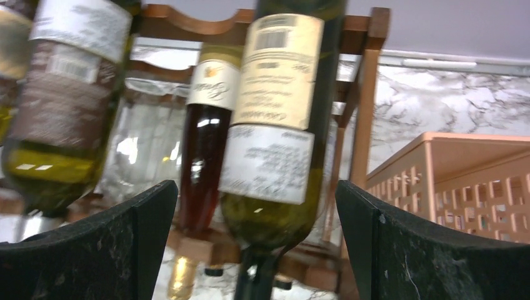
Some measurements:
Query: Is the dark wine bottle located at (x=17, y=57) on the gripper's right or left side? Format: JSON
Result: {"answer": "left"}
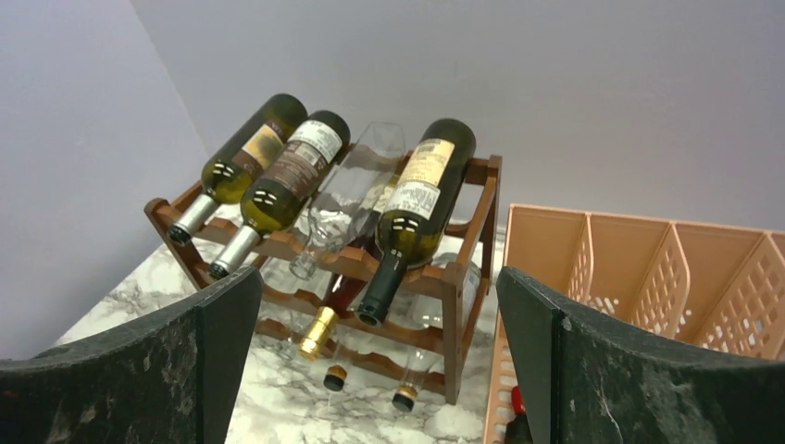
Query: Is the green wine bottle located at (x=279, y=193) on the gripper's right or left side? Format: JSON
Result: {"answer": "left"}
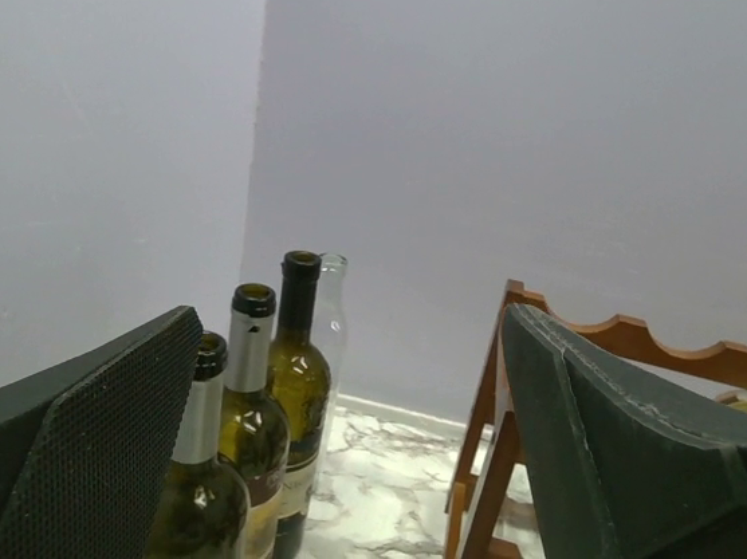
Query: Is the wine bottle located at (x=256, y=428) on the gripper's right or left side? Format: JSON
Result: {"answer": "left"}
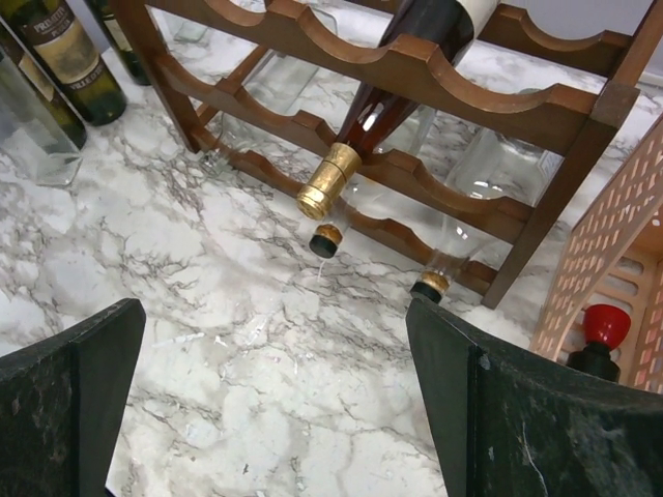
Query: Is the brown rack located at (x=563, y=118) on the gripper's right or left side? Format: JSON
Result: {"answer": "right"}
